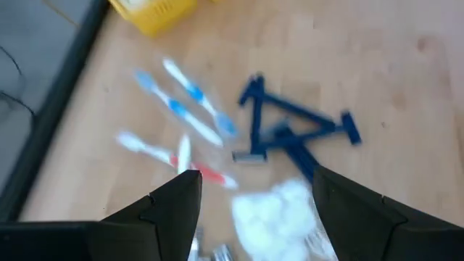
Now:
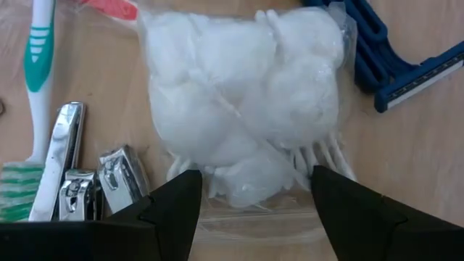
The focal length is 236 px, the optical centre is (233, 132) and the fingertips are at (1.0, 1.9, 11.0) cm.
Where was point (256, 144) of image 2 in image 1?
[286, 241]
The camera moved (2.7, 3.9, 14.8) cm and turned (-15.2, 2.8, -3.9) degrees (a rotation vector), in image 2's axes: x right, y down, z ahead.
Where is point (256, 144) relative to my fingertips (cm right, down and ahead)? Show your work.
Same point in image 1: (286, 241)
Lens distortion: small
With the camera's turn undone = (286, 241) rotated by (15.2, -2.8, 3.9) degrees = (265, 174)
Shift in y = 174 − 144 = 30 px
Pixels from centre = 174 − 132 = 42 px
Depth = (focal length × move down − pixels from centre × move ahead) / shift = (236 × 3.9 − 42 × 14.8) / 30 = (920.4 − 621.6) / 30 = 298.8 / 30 = 10.0 cm
Right of the camera = (x − centre x) × depth / focal length = (256 − 233) × 10.0 / 236 = 1.0 cm
Down from the camera = (y − centre y) × depth / focal length = (144 − 132) × 10.0 / 236 = 0.5 cm
Offset = (right, down, depth) − fingertips = (1.0, 0.5, 10.0) − (1.0, 1.9, 11.0) = (0.0, -1.4, -1.0) cm
Between the fingers? maybe
